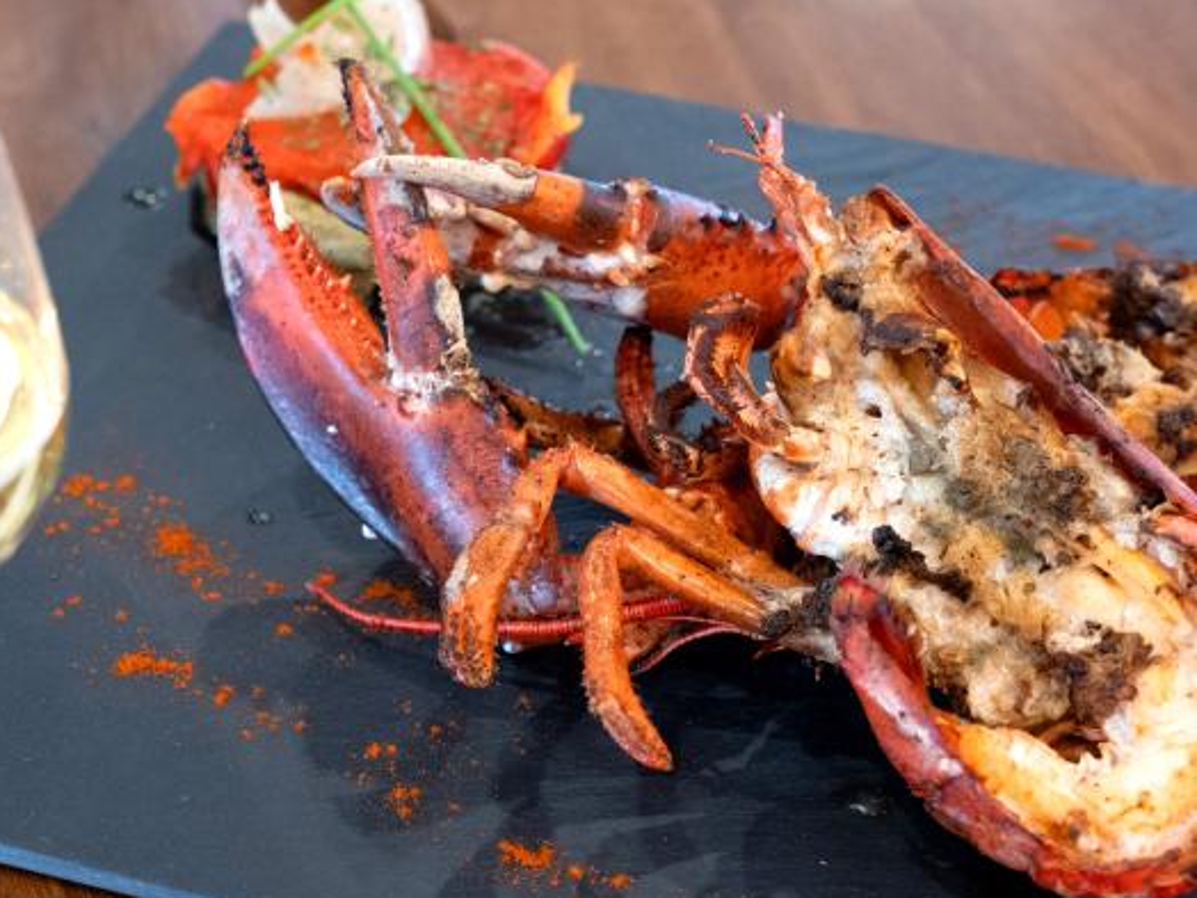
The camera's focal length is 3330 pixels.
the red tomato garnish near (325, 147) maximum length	80mm.
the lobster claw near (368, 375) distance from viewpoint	557mm.
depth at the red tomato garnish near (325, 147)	661mm.
